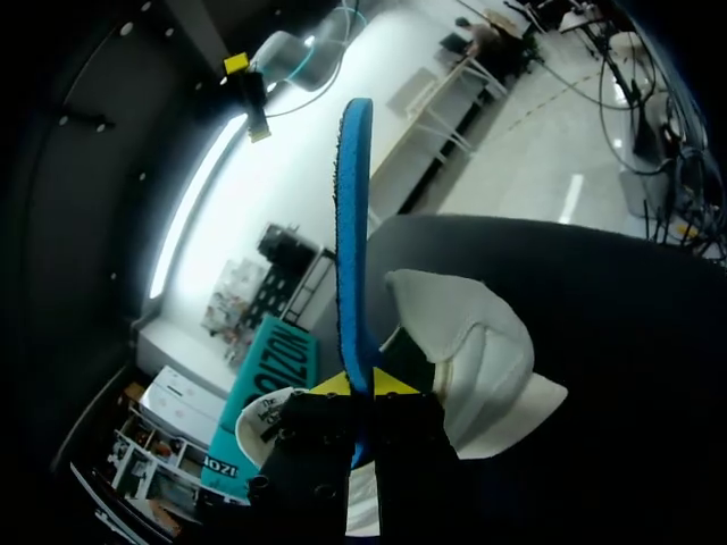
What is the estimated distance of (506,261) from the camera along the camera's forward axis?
211mm

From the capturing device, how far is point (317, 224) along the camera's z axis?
2817 mm

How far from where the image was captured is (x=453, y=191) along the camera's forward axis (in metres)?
2.27

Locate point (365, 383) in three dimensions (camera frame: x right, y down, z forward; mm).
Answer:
(0, 44, 93)

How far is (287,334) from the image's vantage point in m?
0.58

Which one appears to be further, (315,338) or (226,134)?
(226,134)

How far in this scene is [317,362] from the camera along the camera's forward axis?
1.761 feet

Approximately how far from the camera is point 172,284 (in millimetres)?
2735

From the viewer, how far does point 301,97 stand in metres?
2.44

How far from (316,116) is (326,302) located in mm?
2459

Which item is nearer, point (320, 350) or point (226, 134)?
point (320, 350)

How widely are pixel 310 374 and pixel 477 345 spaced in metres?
0.46

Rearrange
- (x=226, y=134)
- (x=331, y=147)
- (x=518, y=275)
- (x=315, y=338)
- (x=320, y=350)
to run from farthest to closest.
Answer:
(x=331, y=147)
(x=226, y=134)
(x=315, y=338)
(x=320, y=350)
(x=518, y=275)

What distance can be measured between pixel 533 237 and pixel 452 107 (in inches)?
145.20

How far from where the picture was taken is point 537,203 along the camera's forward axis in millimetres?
1131

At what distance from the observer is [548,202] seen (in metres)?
1.05

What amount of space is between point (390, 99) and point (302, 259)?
2427 mm

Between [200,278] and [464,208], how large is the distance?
3324 mm

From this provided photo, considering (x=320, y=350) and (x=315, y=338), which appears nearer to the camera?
(x=320, y=350)

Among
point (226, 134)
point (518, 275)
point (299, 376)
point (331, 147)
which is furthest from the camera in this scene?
point (331, 147)

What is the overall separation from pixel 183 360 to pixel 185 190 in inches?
89.02

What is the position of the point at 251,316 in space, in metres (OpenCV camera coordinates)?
(-1.333, 0.448, 2.594)

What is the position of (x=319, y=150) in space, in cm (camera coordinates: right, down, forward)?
(-54.8, -157.0, 261.5)
